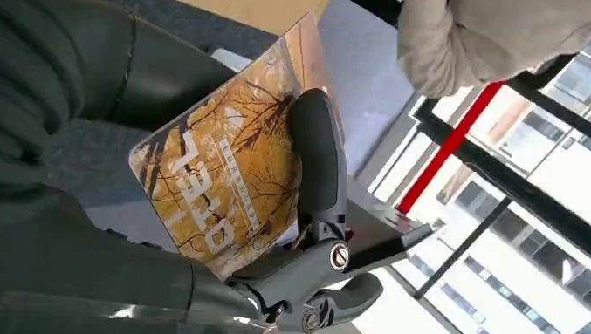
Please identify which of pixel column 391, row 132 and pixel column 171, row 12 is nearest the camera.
Pixel column 171, row 12.
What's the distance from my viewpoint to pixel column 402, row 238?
~1.10 m.
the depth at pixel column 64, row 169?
~1.42 m.
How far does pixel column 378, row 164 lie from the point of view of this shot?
~3.87 m.
